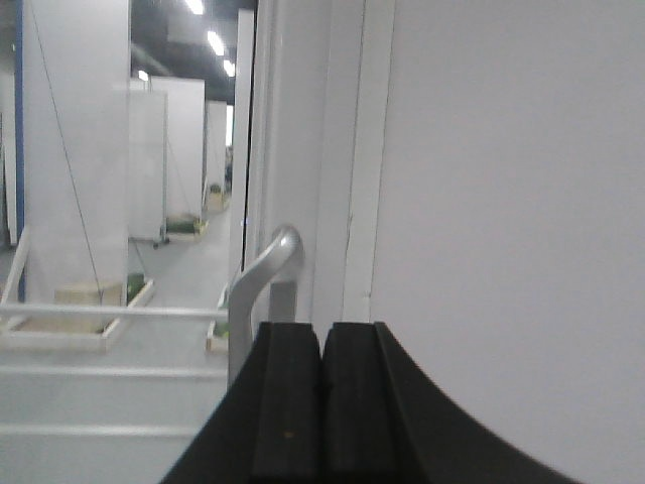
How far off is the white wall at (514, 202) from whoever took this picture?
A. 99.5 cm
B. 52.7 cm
B. 52.7 cm
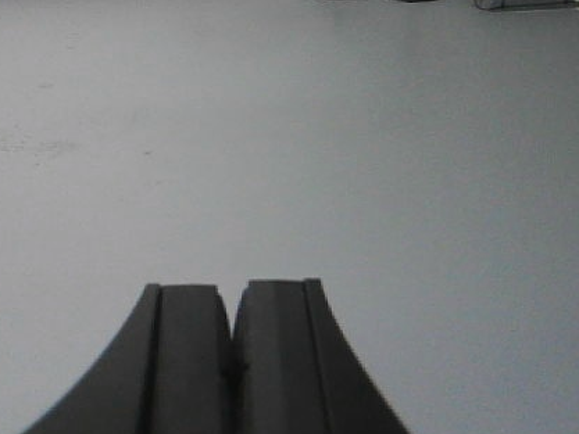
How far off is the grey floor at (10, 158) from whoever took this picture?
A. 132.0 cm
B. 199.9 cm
B. 199.9 cm
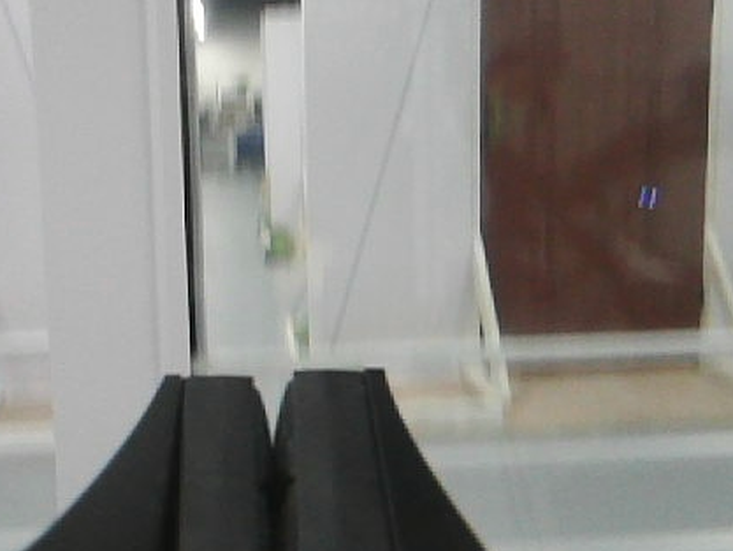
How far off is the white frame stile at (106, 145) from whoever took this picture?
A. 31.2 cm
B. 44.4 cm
B. 44.4 cm
